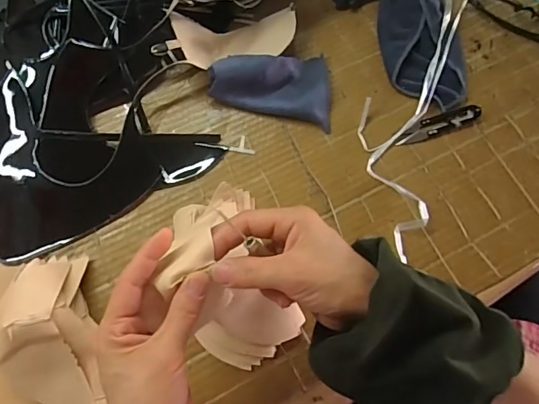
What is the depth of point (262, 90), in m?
0.504
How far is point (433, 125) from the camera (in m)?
0.514
